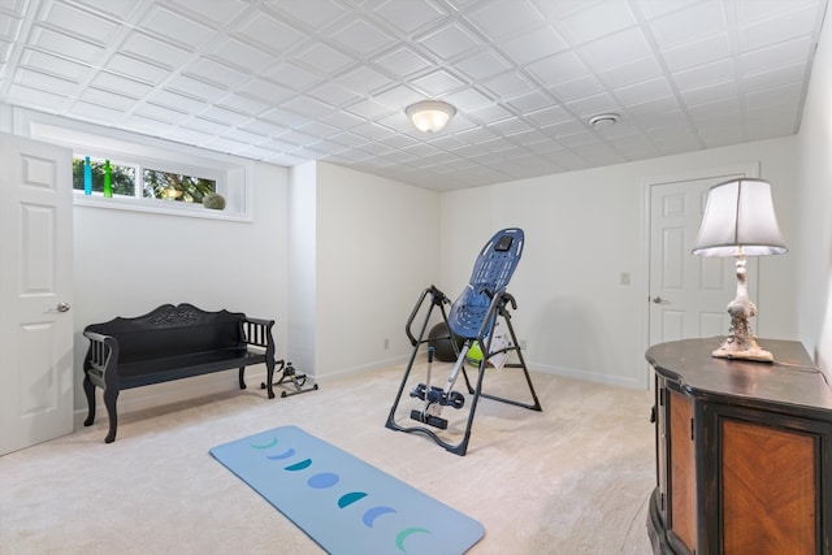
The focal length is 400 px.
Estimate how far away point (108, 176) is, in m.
3.422
